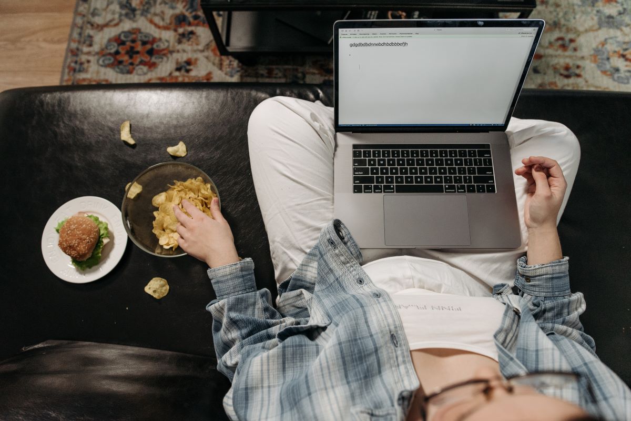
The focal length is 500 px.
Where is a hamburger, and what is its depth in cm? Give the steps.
Location: (82, 239)
Edges: (78, 213), (88, 268)
Size in pixels = √((88 − 78)² + (268 − 213)²) = 56 px
True size ≈ 11.3 cm
Depth = focal length × true size / size in pixels = 500 × 11.3 / 56 = 100.9 cm
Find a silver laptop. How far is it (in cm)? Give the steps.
Location: (428, 130)
Edges: (419, 246), (438, 21)
Size in pixels = √((438 − 419)² + (246 − 21)²) = 226 px
True size ≈ 44.4 cm
Depth = focal length × true size / size in pixels = 500 × 44.4 / 226 = 98.2 cm
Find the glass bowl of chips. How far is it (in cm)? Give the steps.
Location: (160, 204)
Edges: (134, 243), (193, 166)
Size in pixels = √((193 − 134)² + (243 − 166)²) = 97 px
True size ≈ 20.5 cm
Depth = focal length × true size / size in pixels = 500 × 20.5 / 97 = 105.7 cm
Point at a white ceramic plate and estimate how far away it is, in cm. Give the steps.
Location: (108, 249)
Edges: (53, 272), (115, 206)
Size in pixels = √((115 − 53)² + (272 − 206)²) = 91 px
True size ≈ 19.0 cm
Depth = focal length × true size / size in pixels = 500 × 19.0 / 91 = 104.4 cm
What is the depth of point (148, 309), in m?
1.026
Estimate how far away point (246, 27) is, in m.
1.435
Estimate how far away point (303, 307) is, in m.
0.967
